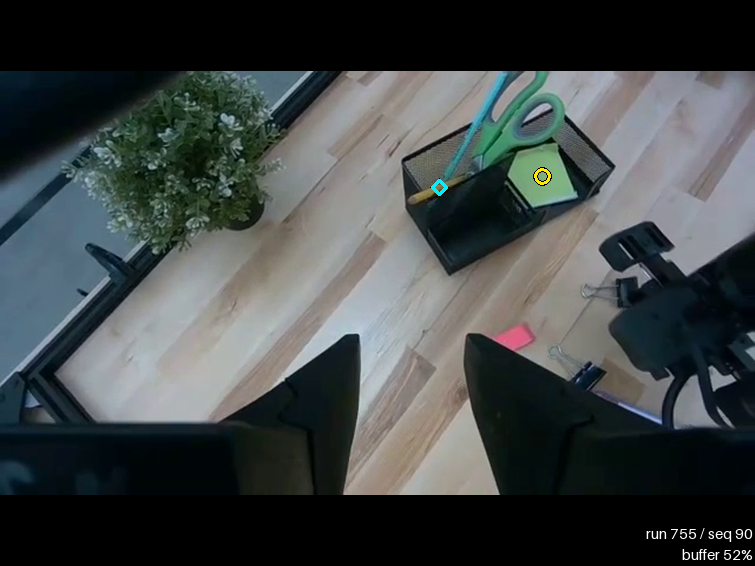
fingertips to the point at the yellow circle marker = 42.3 cm.
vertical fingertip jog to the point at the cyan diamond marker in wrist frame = Up by 1.8 cm.
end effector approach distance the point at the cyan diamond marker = 29.5 cm.
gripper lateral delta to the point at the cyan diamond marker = Right by 4.8 cm.
